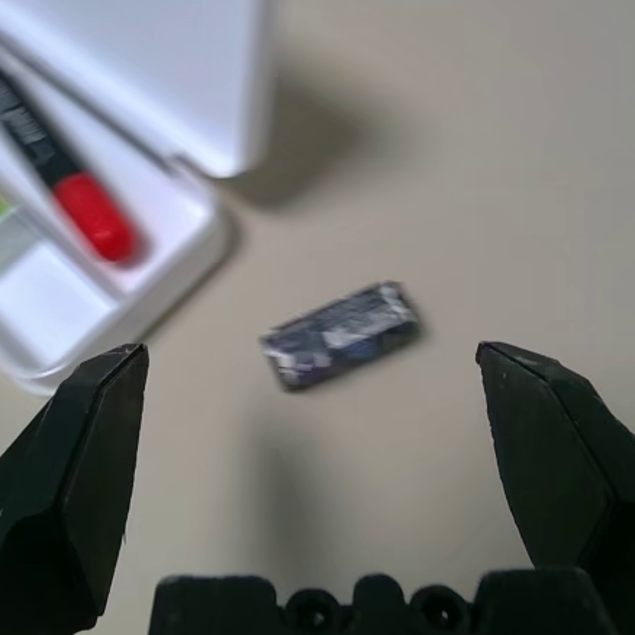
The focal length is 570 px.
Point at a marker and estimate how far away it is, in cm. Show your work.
Pixel: (73, 186)
Edges: (32, 165), (61, 143)
Apparent size = √((61 − 32)² + (165 − 143)²) = 36 px
Physical size ≈ 1.3 cm
Depth = focal length × physical size / apparent size = 570 × 1.3 / 36 = 20.6 cm
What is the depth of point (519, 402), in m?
0.103
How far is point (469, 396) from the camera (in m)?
0.162
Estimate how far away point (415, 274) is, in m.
0.180
